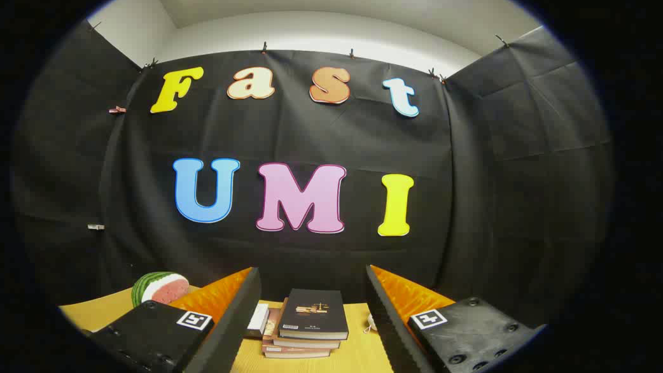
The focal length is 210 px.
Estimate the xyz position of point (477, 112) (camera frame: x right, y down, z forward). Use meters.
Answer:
(0.805, -0.449, 0.862)

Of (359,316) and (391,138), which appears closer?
(359,316)

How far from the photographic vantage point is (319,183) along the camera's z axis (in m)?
0.857

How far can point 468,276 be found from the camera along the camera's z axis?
0.791m

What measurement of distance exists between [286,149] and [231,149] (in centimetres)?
24.5

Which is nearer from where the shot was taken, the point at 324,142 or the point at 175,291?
the point at 175,291

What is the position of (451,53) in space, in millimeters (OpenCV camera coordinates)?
(938, -1137, 1049)

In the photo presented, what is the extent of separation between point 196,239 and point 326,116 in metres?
0.869

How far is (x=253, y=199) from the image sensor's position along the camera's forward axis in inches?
32.01

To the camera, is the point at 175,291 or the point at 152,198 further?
the point at 152,198

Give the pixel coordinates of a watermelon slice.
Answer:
(160, 288)

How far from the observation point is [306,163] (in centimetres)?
86.1

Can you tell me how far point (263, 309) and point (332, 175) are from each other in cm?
63.6

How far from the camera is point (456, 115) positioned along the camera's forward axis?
0.986m

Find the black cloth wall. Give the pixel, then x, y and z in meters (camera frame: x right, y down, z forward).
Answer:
[475, 202], at (0.729, 0.091, 0.869)

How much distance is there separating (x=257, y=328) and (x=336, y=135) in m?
0.869

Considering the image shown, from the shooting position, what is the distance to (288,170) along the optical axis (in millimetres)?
844

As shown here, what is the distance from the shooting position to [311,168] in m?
0.862

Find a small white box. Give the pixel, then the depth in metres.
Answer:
[257,320], 0.433 metres

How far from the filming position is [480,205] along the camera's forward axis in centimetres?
83.9
